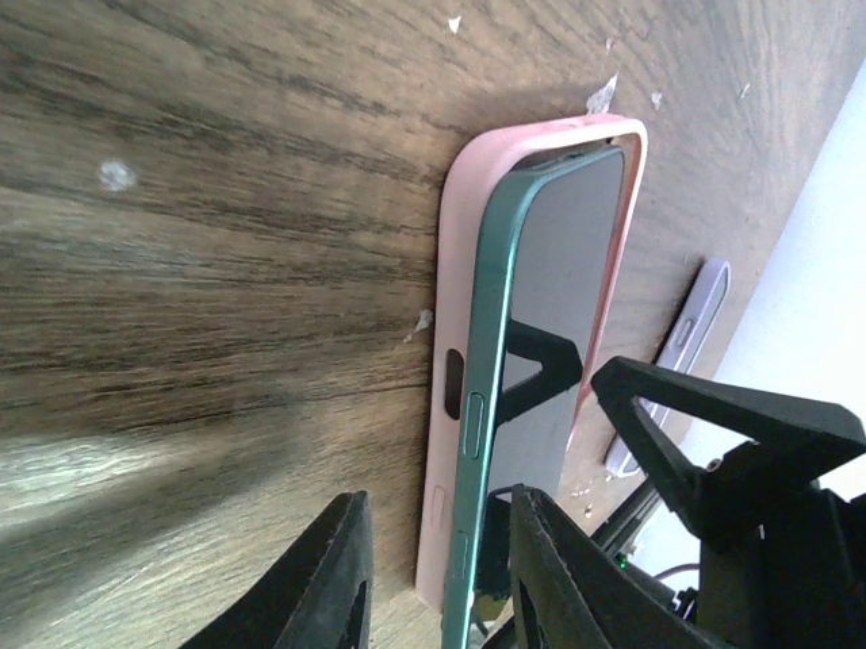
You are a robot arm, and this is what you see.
- For lining up with the teal phone seen at (548, 223), which lateral direction is correct for the gripper?
- Right
- Considering only vertical motion in the image, which direction moves the gripper toward the pink case seen at (494, 152)?
- Up
- Measured from the camera's view, what's the offset of the teal phone seen at (548, 223) from the pink case seen at (494, 152) in left/right, up/down and forward/back? (in millimetres)
- Right by 11 mm, down by 11 mm, forward by 8 mm
